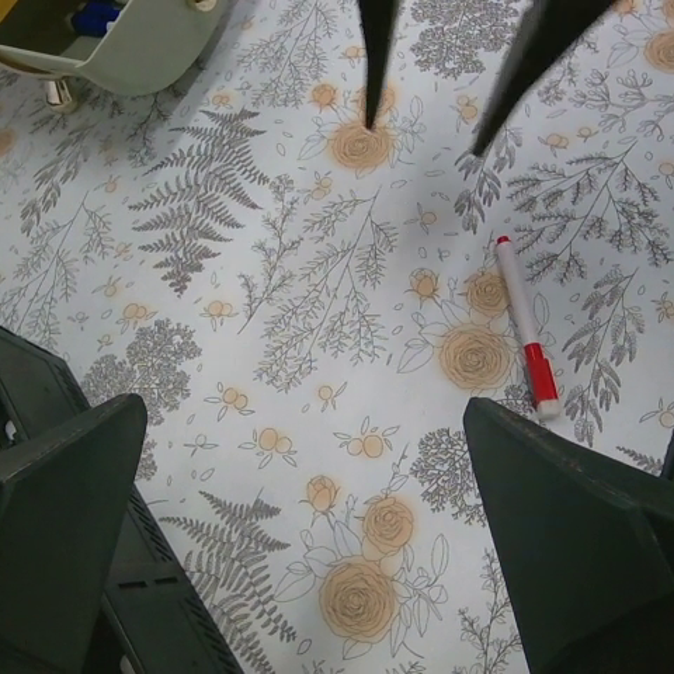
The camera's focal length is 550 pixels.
Relative to the jaws, the side-to-side position of the red-capped marker at (546, 399) is 12.7 centimetres right.
